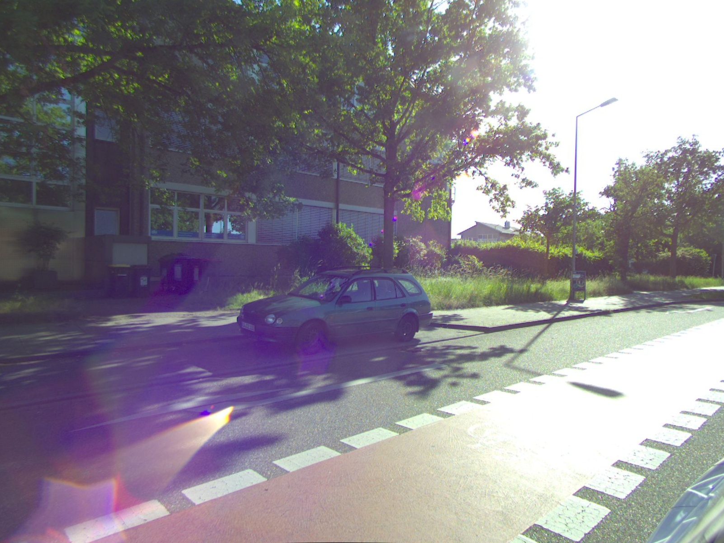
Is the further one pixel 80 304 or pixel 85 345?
pixel 80 304

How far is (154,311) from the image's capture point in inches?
426

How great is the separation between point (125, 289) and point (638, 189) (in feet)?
107

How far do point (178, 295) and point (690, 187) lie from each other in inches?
1656

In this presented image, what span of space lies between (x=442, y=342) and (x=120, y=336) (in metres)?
6.19

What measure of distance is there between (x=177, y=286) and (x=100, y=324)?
7.94m

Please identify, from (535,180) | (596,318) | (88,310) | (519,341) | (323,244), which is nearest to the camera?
(519,341)

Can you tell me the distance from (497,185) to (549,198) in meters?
8.30

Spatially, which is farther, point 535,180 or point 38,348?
point 535,180

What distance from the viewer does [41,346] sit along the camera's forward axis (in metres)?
6.91

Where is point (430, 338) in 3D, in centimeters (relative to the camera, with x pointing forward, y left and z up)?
(963, -143, -137)

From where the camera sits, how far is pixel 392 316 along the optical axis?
29.5 ft

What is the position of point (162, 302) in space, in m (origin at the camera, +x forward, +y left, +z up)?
(12.60, 5.70, -0.85)

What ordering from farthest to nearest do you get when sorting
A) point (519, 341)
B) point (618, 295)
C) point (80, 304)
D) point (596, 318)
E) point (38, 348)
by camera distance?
point (618, 295)
point (596, 318)
point (80, 304)
point (519, 341)
point (38, 348)

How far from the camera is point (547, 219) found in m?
24.8

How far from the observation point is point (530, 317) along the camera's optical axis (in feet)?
42.2

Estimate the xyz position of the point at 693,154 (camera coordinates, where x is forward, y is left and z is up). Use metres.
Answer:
(38.22, -27.22, 9.27)

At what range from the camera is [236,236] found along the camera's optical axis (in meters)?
21.3

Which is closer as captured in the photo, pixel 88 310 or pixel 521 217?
pixel 88 310

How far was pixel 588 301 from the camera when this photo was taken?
18615 mm

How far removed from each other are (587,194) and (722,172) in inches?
820

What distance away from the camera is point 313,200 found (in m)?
24.1

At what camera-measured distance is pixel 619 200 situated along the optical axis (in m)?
33.9
